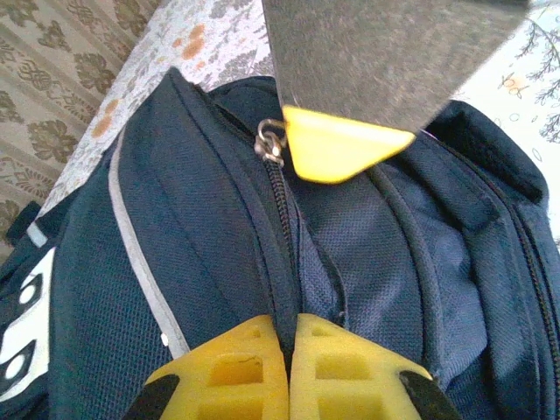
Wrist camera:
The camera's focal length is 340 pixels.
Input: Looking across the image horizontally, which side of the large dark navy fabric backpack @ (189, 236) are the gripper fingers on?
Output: Right.
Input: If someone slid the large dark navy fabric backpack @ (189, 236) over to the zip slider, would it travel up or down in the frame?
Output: Up.
